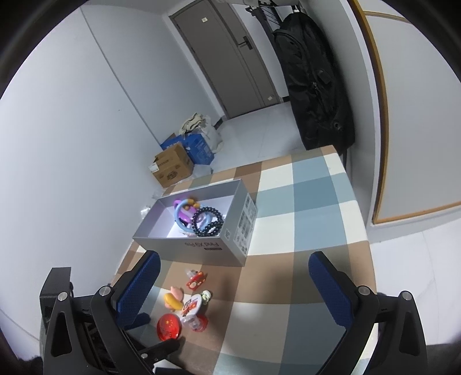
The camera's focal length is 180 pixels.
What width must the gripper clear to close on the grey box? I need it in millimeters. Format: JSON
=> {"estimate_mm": 116}
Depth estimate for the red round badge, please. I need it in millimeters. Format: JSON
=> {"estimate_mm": 172}
